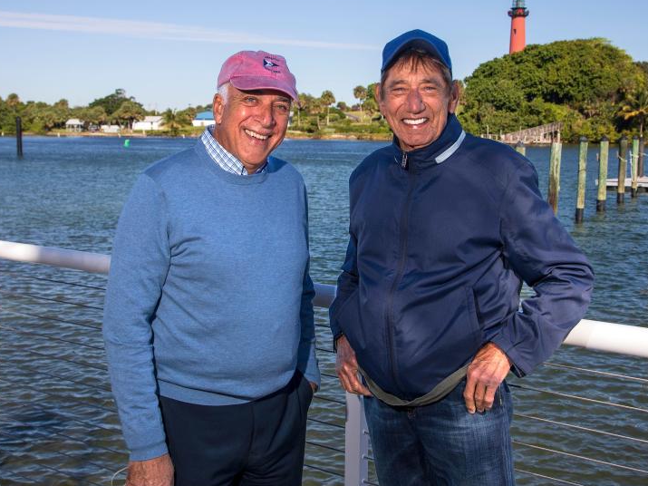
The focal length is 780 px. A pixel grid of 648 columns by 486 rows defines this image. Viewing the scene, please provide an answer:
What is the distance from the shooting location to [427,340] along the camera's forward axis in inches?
84.0

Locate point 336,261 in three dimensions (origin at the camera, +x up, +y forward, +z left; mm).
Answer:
(-423, 17926, -289)

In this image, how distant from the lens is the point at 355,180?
8.26 feet

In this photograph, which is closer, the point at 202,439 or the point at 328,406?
the point at 202,439

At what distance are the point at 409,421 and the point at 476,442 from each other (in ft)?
0.70

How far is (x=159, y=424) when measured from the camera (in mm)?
2222

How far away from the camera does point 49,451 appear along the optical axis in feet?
23.6

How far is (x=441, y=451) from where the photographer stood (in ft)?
7.26

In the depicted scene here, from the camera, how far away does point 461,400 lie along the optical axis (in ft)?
7.09

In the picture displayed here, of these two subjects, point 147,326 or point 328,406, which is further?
point 328,406

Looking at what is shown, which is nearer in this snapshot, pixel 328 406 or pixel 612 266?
pixel 328 406

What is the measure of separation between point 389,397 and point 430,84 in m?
0.91

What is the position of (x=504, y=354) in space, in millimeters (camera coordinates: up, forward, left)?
(-290, 2049, -467)

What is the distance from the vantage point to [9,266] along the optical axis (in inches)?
600

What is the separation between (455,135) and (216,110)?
74 centimetres

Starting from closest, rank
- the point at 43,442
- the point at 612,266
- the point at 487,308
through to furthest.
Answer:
the point at 487,308
the point at 43,442
the point at 612,266

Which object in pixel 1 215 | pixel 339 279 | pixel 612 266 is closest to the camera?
pixel 339 279

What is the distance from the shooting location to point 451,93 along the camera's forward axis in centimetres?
233

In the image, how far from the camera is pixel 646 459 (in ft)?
25.4

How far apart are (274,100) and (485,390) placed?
1.04m

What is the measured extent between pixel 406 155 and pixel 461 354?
1.93 feet

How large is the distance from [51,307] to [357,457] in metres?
10.2

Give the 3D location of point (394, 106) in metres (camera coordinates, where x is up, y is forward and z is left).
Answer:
(0.40, 2.30, -0.21)
